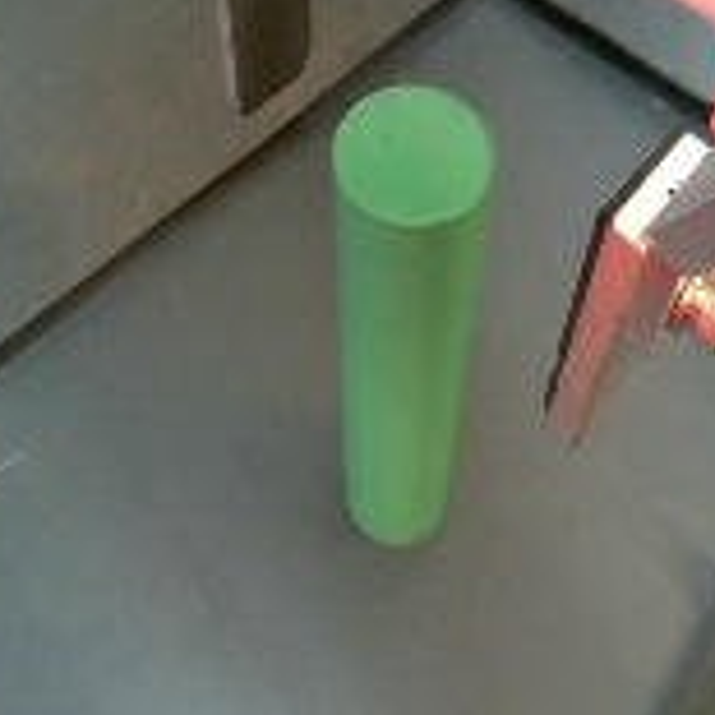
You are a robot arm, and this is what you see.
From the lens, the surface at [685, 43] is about 0.303 m away.
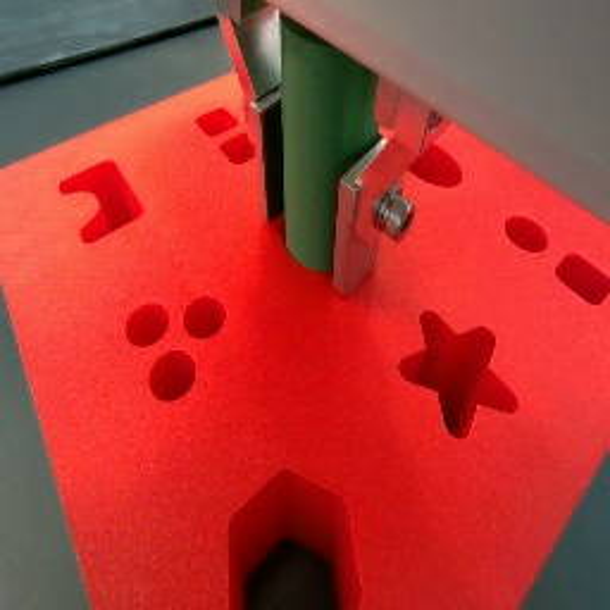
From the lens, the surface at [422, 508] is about 0.101 m away.
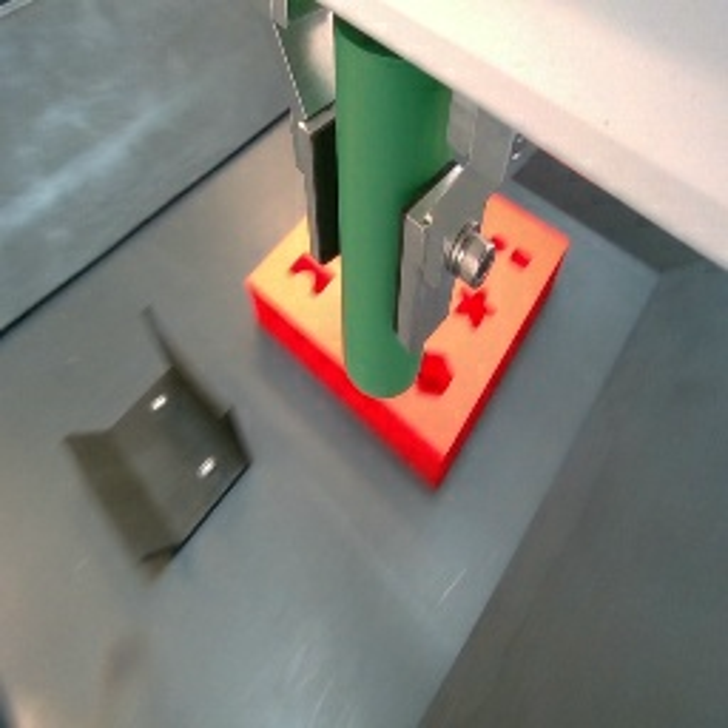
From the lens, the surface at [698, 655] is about 0.228 m away.
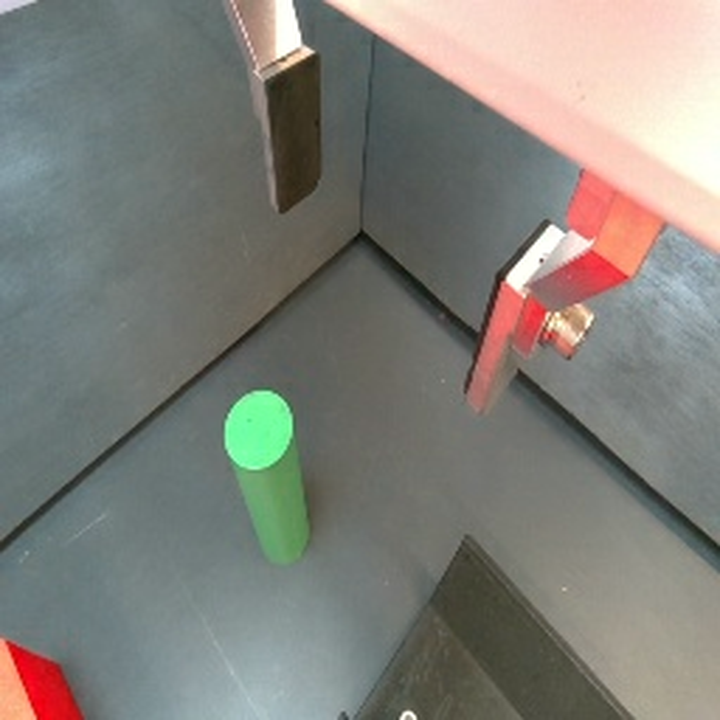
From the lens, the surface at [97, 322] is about 0.298 m away.
